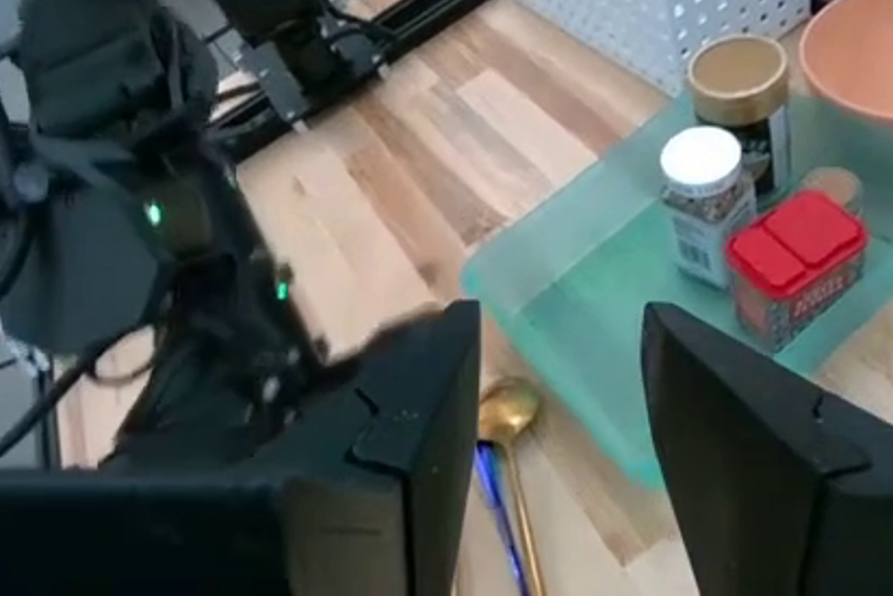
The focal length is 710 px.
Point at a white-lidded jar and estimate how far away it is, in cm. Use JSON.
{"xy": [709, 193], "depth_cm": 39.8}
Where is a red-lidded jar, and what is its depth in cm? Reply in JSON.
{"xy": [796, 250], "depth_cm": 37.5}
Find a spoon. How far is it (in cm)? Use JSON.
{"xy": [508, 408], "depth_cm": 45.2}
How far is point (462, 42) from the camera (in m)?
0.764
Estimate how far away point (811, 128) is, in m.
0.472
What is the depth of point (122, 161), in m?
0.269
